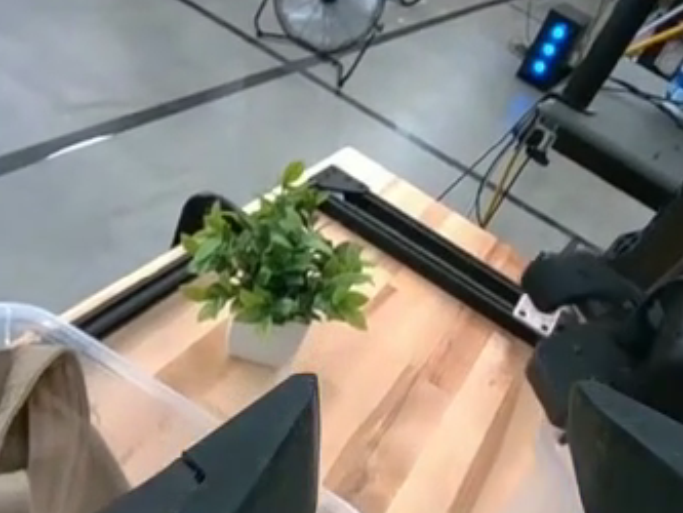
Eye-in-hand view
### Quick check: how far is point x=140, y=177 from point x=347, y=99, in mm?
About 1271 mm

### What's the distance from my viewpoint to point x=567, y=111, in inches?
About 40.6 in

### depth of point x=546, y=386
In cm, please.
About 36.9 cm

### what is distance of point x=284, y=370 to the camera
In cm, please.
About 60.8 cm

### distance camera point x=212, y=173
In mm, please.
About 2339 mm

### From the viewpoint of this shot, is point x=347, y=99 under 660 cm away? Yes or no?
Yes

